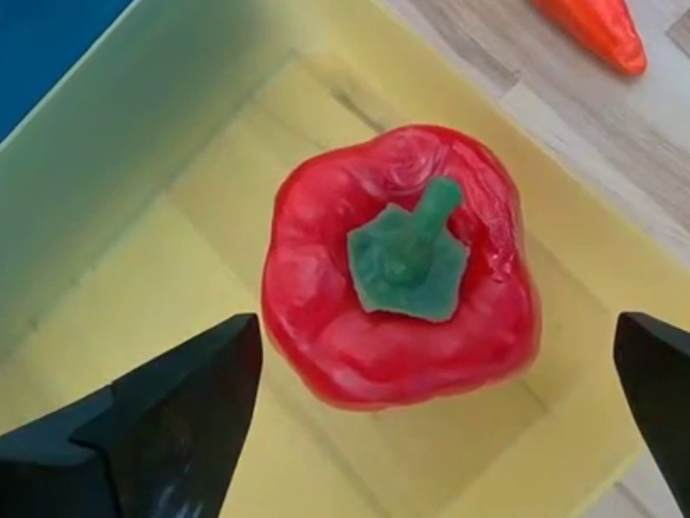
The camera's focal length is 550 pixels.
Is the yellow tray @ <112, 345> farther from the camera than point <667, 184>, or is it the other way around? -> yellow tray @ <112, 345>
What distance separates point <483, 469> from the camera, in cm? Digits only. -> 19
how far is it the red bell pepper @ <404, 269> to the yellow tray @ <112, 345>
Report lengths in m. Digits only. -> 0.16
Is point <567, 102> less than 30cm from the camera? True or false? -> true
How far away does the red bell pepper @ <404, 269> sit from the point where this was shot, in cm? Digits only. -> 12
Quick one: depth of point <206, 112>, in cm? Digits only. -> 23
